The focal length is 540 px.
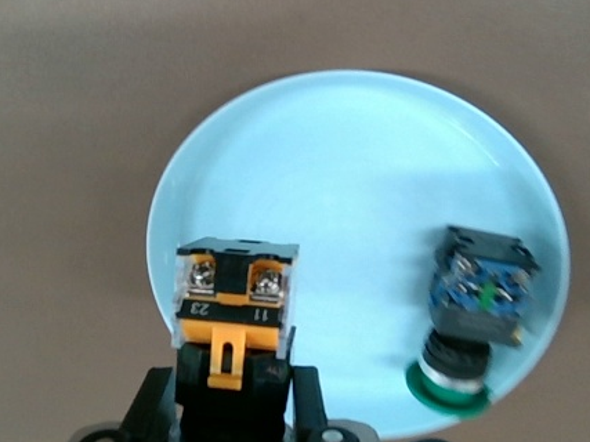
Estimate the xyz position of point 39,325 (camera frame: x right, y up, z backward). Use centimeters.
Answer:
(-14.7, -6.0, -30.2)

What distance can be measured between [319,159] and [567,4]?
0.11 metres

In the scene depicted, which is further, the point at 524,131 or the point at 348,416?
the point at 348,416

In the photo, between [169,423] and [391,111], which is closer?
[169,423]

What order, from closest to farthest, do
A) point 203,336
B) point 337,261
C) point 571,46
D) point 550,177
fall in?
point 203,336 → point 571,46 → point 550,177 → point 337,261

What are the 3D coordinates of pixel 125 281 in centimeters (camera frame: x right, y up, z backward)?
(-9.0, -3.2, -28.1)

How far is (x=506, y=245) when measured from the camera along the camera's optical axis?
0.760 feet

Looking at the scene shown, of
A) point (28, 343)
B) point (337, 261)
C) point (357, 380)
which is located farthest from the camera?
point (28, 343)

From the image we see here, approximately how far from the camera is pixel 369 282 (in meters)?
0.26

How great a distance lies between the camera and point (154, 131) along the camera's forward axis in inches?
9.58

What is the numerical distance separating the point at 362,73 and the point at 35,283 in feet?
0.69

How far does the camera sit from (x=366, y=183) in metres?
0.24

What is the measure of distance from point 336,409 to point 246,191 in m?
0.13

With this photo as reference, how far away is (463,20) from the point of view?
20.7 centimetres

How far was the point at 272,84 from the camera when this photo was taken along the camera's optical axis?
0.697 feet

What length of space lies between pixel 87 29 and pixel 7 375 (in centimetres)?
21.9

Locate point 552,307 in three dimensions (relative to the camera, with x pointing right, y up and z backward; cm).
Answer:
(10.9, -3.7, -23.5)

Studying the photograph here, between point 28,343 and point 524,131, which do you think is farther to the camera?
point 28,343

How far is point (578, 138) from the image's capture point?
0.22 metres

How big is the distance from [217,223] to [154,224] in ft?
0.10

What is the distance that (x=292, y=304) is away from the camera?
146 mm

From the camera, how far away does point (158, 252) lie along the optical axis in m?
0.25

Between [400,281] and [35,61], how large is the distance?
19.8cm
